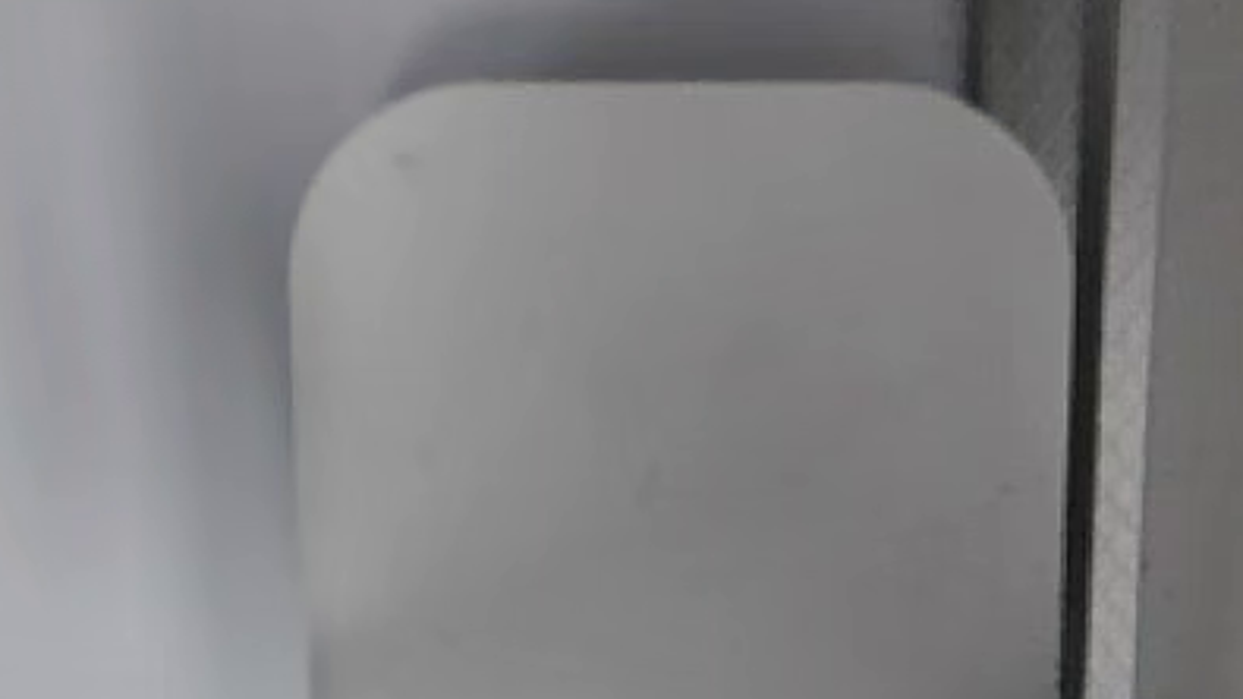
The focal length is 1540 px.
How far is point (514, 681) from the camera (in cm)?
13.3
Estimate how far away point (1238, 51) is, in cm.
15.2
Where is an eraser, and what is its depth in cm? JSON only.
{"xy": [681, 650], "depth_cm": 13.2}
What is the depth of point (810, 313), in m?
0.128
